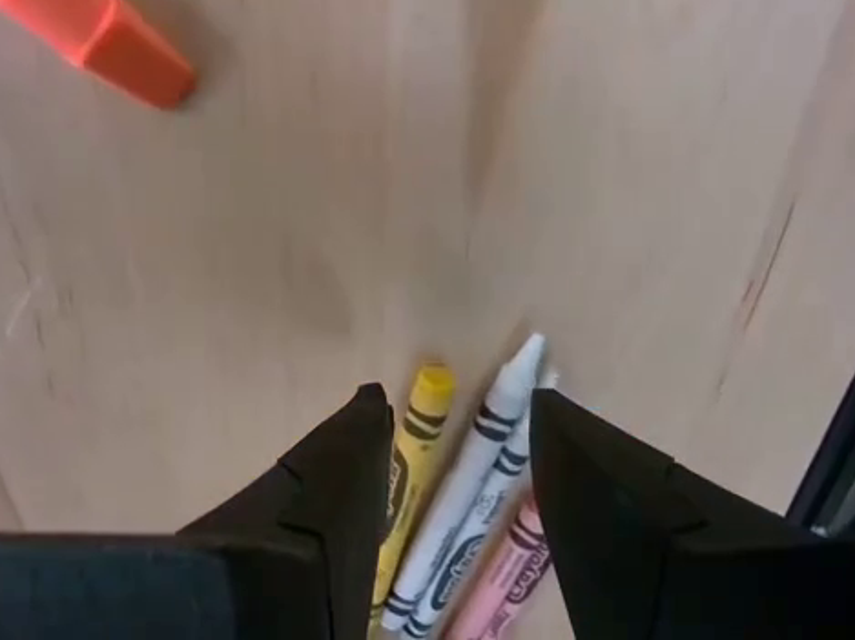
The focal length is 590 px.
Q1. In a horizontally mirrored copy of this shot, the pink crayon @ <505, 580> sits on which side of the orange chip @ <95, 37>, right or left?
A1. left

Q2. Which way should the orange chip @ <95, 37> be pushed to move it toward the nearest side edge of the photo, left or right?
A2. left

Q3. Trimming the picture strip by strip from its bottom, does the orange chip @ <95, 37> survive longer than the pink crayon @ <505, 580>?
A3. yes

Q4. Suppose the pink crayon @ <505, 580> and the orange chip @ <95, 37> were shifted, keeping their distances from the camera, so it looked straight through both. Which would be at the back, the pink crayon @ <505, 580> or the orange chip @ <95, 37>?
A4. the pink crayon

